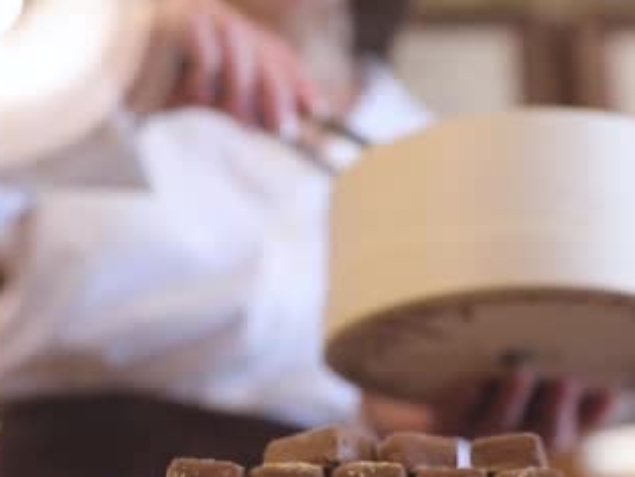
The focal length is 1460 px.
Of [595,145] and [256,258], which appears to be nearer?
[595,145]

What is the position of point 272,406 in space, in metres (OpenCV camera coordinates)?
(-0.04, 0.14, 1.18)

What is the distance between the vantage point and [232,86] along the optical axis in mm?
948

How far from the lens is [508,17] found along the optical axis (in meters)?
2.41

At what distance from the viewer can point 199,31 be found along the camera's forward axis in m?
0.95

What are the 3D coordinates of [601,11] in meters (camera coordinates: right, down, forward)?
(0.48, -0.38, 2.47)

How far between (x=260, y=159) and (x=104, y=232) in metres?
0.19

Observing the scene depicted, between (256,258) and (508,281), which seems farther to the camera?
(256,258)

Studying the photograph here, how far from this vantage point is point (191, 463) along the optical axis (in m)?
0.51

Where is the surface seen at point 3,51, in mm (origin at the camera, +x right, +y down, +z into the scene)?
(-217, -129, 1001)

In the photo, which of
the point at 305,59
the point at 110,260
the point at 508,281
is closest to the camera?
the point at 508,281

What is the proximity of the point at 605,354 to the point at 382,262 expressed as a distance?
0.17 meters

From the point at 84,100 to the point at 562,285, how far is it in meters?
0.33

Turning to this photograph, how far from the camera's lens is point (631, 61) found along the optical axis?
2.40 m

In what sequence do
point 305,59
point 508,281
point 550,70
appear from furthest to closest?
point 550,70
point 305,59
point 508,281

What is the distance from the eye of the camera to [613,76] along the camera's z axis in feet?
7.79

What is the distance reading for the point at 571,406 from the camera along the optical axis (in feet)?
3.35

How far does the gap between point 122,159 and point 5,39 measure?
143mm

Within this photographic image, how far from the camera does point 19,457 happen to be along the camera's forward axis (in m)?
1.13

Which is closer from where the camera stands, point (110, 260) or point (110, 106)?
point (110, 106)

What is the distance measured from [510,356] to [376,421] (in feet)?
0.77

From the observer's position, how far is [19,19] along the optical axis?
3.32 ft

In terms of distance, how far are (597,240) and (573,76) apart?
5.17 ft
